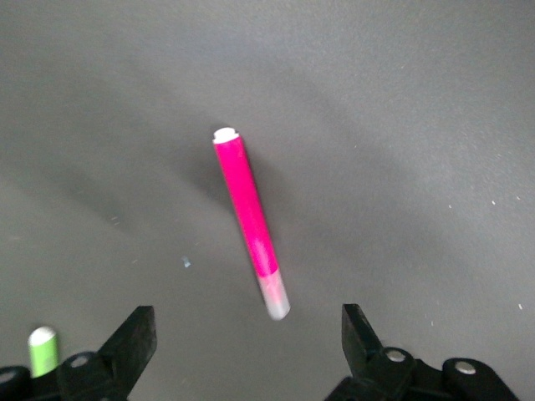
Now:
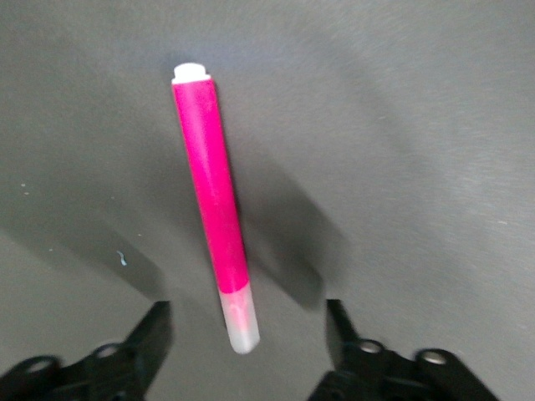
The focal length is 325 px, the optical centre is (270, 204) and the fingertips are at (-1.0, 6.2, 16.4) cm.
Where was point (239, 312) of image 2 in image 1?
[273, 290]
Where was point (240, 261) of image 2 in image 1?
[271, 253]
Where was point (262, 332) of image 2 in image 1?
[292, 303]
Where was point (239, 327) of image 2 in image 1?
[274, 301]
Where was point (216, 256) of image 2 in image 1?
[253, 252]
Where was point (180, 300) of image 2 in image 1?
[228, 286]
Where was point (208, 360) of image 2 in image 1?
[254, 328]
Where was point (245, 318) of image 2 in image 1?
[278, 294]
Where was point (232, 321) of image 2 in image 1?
[269, 297]
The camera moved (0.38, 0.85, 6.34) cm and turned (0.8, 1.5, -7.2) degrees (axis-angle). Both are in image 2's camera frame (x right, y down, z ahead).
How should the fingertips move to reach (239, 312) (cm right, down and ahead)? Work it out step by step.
In image 1: (273, 290)
Lens distortion: small
With the camera's turn undone = (273, 290) rotated by (-0.8, -1.5, 7.2) degrees = (253, 294)
Shift in y = 294 − 312 = -18 px
Pixels from centre = 294 − 204 = 90 px
Depth = (focal length × move down − pixels from centre × move ahead) ÷ shift = (325 × 0.85 − 90 × 6.34) ÷ (-18) = (276.25 − 570.6) ÷ (-18) = -294.35 ÷ (-18) = 16.4 cm
Right of the camera = (x − centre x) × depth ÷ focal length = (239 − 270) × 16.4 ÷ 325 = -1.6 cm
Down from the camera = (y − centre y) × depth ÷ focal length = (312 − 204) × 16.4 ÷ 325 = 5.4 cm
Offset = (right, down, depth) − fingertips = (-1.6, 5.4, 16.4) − (-1.0, 6.2, 16.4) = (-0.6, -0.8, 0.0) cm
Is that point where the fingertips would close? yes
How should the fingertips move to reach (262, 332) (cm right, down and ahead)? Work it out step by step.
In image 1: (292, 303)
Lens distortion: small
With the camera's turn undone = (292, 303) rotated by (-0.8, -1.5, 7.2) degrees = (271, 309)
Shift in y = 309 − 332 = -23 px
Pixels from centre = 309 − 204 = 105 px
Depth = (focal length × move down − pixels from centre × move ahead) ÷ shift = (325 × 0.85 − 105 × 6.34) ÷ (-23) = (276.25 − 665.7) ÷ (-23) = -389.45 ÷ (-23) = 16.9 cm
Right of the camera = (x − centre x) × depth ÷ focal length = (262 − 270) × 16.9 ÷ 325 = -0.4 cm
Down from the camera = (y − centre y) × depth ÷ focal length = (332 − 204) × 16.9 ÷ 325 = 6.7 cm
Offset = (right, down, depth) − fingertips = (-0.4, 6.7, 16.9) − (-1.0, 6.2, 16.4) = (0.6, 0.5, 0.5) cm
Is that point where the fingertips would close? maybe
